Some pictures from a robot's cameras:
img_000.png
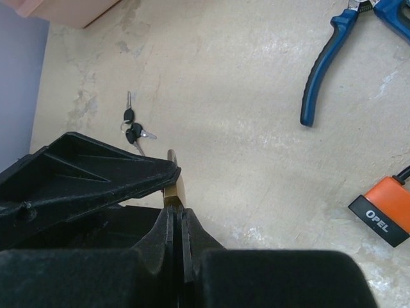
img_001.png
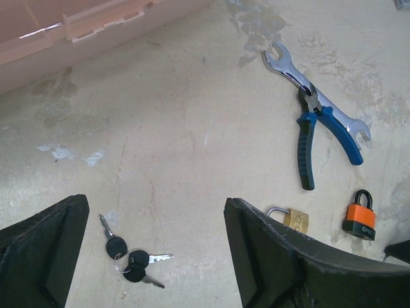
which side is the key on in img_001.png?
left
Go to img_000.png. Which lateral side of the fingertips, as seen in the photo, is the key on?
left
